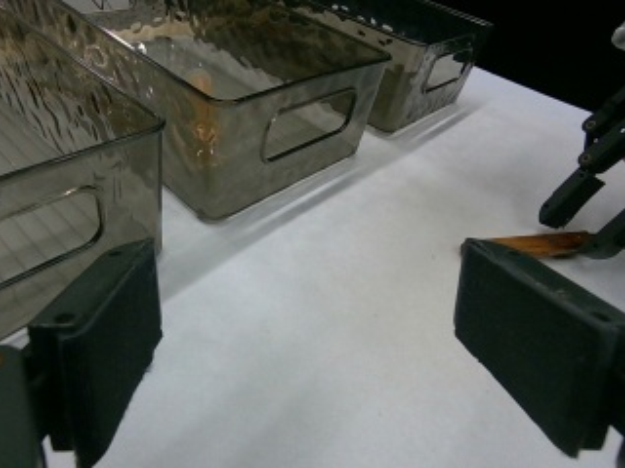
**Question:** camera to the surface at (450, 90) distance pls
**Answer:** 42.2 centimeters

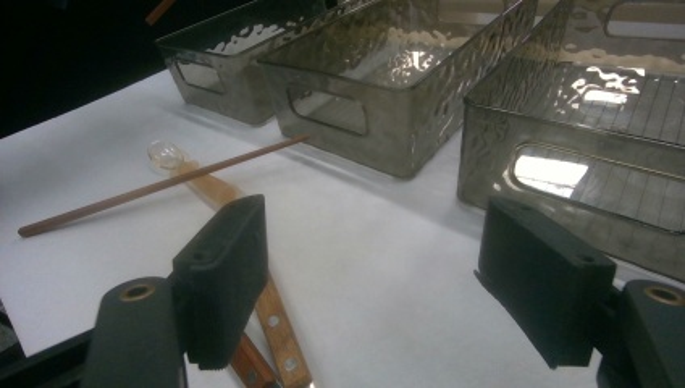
**Question:** camera to the surface at (259, 39) distance pls
**Answer:** 49.9 centimeters

